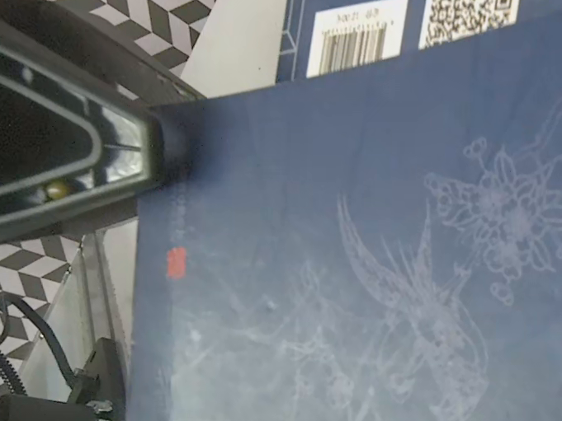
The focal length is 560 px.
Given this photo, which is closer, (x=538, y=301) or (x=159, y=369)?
(x=538, y=301)

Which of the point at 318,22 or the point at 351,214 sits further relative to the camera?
the point at 318,22

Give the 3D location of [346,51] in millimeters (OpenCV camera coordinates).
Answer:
(18, -37, 149)

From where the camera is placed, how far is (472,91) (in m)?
0.111

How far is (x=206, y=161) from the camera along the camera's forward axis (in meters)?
0.154

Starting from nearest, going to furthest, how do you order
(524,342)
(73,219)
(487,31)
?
(524,342) < (487,31) < (73,219)

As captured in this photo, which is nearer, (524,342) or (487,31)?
(524,342)

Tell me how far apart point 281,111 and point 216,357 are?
58mm

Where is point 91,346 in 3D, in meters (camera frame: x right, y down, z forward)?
(-0.148, 0.108, 0.509)

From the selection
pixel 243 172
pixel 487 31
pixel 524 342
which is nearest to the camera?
pixel 524 342

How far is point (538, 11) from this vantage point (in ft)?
0.376

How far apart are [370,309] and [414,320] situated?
0.035ft

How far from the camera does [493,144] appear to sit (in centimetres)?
10.5

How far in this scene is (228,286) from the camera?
14.2cm

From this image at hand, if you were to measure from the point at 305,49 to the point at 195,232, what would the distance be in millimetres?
54

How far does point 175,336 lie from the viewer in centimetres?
15.1

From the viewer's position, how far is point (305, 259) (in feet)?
0.422

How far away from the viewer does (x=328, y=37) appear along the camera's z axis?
15.4cm

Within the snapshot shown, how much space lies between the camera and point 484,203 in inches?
4.07

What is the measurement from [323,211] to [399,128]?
0.024 metres

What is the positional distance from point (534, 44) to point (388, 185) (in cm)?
3.9

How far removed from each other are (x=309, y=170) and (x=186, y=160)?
0.130 ft

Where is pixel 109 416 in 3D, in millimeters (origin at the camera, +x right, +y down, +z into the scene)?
(-106, 127, 392)
